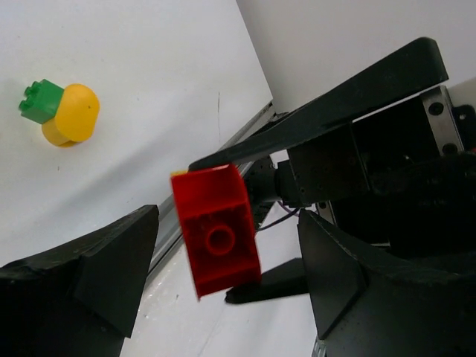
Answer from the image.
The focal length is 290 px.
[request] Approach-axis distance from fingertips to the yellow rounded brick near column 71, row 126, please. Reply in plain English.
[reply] That'd be 5.6 inches.
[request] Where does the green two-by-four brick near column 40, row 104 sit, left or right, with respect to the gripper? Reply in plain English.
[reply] Left, no doubt.
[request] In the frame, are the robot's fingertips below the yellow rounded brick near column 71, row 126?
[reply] Yes.
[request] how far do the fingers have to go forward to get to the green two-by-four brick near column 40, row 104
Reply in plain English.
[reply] Looks like 5.6 inches.
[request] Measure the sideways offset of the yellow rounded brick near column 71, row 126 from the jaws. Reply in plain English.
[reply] Estimate: 6.3 inches to the left.
